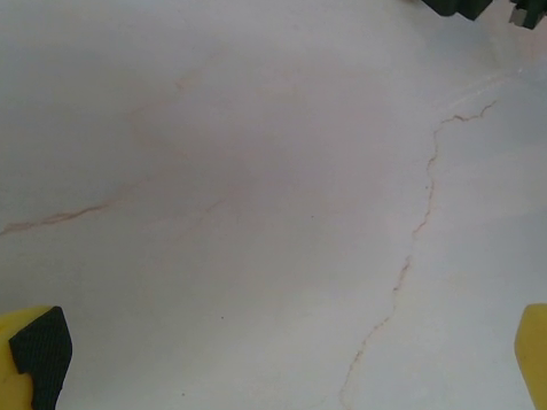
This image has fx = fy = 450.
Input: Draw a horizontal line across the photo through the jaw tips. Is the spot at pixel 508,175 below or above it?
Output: above
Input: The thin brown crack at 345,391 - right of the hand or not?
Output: yes
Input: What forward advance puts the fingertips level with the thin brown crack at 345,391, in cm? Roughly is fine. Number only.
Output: 4
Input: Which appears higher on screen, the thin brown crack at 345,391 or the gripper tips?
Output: the gripper tips
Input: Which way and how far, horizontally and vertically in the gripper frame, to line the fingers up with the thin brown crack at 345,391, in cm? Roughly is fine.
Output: 2 right, 7 down
